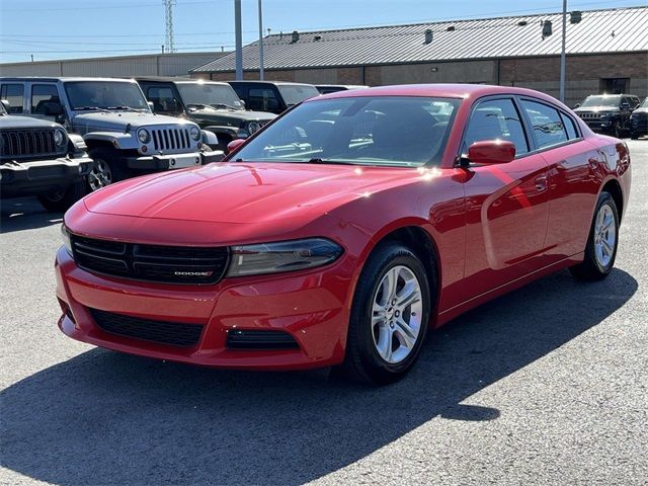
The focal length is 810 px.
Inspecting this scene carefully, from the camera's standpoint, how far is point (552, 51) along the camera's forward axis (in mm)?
45281

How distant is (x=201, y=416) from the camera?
148 inches

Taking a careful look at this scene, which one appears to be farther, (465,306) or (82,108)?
(82,108)

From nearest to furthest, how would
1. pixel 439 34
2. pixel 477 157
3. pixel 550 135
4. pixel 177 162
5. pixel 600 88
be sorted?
pixel 477 157
pixel 550 135
pixel 177 162
pixel 600 88
pixel 439 34

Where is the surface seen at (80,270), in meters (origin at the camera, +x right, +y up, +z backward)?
(-1.25, -0.14, -4.13)

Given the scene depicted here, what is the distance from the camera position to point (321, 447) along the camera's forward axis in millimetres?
3416

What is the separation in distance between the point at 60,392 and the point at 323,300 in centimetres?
149

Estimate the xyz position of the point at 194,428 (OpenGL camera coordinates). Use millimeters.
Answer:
(-580, -835, -3621)

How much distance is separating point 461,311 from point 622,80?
42482mm

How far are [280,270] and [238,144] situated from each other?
7.63 feet

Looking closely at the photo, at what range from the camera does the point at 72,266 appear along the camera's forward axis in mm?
4191

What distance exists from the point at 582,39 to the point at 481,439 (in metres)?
45.8

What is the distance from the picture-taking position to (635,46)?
140 feet

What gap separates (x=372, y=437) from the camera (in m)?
3.50

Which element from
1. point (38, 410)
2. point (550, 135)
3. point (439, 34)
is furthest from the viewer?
point (439, 34)

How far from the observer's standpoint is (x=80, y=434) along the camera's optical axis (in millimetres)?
3572

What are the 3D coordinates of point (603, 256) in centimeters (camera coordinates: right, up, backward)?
(226, -11, -651)

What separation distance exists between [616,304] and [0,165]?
7476 mm

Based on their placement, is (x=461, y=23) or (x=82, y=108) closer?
(x=82, y=108)

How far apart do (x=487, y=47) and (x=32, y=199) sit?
39.1 metres

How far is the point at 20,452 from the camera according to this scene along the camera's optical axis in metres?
3.44

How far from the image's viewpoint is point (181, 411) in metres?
3.82

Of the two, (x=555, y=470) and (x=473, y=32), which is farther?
(x=473, y=32)
